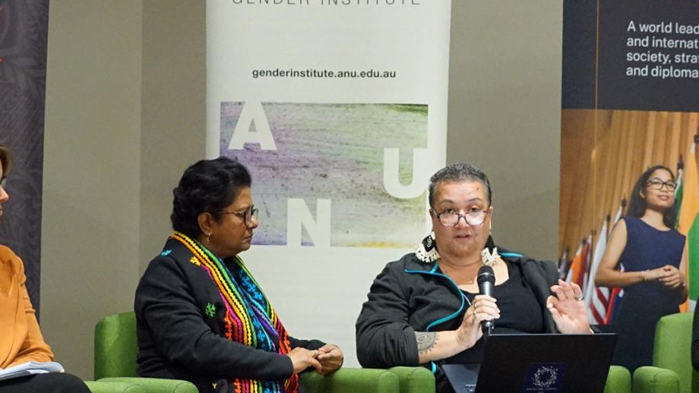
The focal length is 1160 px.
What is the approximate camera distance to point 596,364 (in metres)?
3.32

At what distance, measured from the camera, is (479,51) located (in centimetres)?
576

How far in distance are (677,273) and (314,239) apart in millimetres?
1446

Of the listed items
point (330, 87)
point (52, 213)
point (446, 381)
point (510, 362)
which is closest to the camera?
point (510, 362)

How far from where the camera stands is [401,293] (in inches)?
151

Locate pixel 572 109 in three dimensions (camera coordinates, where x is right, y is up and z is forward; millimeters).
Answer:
(886, 348, 4567)

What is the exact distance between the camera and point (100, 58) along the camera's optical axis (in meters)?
5.82

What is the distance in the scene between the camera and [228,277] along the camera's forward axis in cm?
366

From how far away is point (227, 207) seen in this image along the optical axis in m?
3.64

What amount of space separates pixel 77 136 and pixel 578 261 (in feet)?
8.34

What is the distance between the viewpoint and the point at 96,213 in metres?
5.79

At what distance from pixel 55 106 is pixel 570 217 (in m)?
2.55

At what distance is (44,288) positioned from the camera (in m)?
5.53

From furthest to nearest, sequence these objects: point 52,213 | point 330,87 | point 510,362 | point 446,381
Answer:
point 52,213 → point 330,87 → point 446,381 → point 510,362

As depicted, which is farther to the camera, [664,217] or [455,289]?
[664,217]

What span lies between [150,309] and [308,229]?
3.37ft

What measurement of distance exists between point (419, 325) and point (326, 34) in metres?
1.28

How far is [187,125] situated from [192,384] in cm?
278

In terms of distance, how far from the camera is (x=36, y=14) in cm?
421

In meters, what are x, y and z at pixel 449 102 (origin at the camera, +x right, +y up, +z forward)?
(0.50, 0.47, 5.82)

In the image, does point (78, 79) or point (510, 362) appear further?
point (78, 79)

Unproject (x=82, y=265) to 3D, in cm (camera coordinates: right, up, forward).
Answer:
(-129, -34, 570)

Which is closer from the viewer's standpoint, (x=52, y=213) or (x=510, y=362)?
(x=510, y=362)
